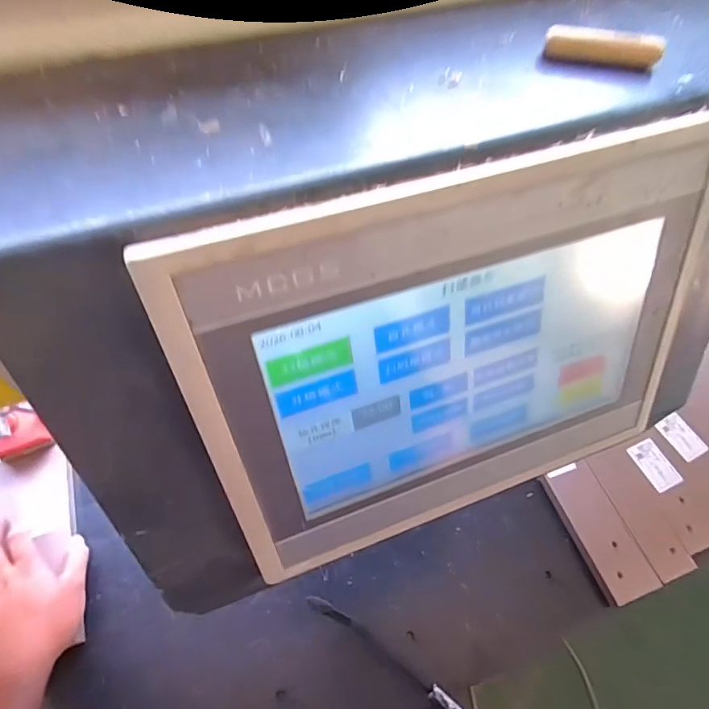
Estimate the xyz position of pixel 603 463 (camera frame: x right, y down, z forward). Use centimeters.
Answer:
(30.8, 13.5, 56.2)

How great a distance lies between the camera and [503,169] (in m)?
0.136

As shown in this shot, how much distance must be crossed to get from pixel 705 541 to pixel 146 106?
0.675 metres

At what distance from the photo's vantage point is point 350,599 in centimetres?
50.6

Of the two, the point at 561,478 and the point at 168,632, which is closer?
the point at 168,632

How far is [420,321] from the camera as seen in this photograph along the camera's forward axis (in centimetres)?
15.8

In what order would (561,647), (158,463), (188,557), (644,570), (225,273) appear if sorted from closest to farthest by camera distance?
(225,273)
(158,463)
(188,557)
(644,570)
(561,647)

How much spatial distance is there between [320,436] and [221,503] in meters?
0.043

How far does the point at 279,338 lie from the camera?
0.142 m

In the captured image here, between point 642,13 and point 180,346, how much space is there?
0.716ft

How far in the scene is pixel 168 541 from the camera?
17.1 cm

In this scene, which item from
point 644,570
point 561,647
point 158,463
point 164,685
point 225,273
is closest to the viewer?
point 225,273

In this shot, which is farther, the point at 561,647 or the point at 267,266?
the point at 561,647

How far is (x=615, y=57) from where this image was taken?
155 millimetres

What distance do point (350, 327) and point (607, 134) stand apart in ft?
0.336

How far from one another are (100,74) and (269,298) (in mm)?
97

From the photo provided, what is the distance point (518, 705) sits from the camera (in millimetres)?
1127

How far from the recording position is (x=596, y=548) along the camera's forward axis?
20.46 inches

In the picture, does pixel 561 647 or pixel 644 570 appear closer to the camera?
pixel 644 570

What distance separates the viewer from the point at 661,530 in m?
0.536

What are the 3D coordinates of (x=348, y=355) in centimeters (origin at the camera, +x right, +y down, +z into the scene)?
(-0.2, 0.0, 15.4)

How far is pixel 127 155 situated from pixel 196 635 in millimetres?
498

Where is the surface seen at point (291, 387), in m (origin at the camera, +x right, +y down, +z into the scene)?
(-0.021, 0.011, 0.152)
